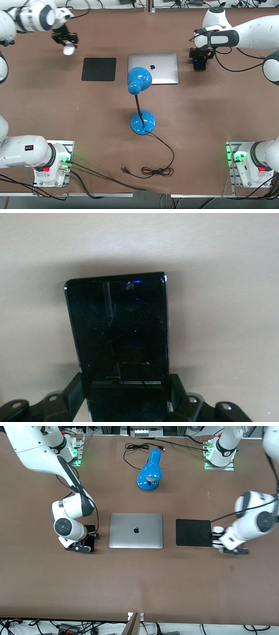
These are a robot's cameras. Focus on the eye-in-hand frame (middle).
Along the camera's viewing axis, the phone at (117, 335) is 12.5 centimetres out.
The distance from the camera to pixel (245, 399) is 16.6 centimetres.
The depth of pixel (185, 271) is 12.7 centimetres.
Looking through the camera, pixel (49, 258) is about 12.2 centimetres away.
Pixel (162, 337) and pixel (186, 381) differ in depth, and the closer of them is pixel (162, 337).
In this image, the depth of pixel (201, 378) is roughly 15.8 centimetres.
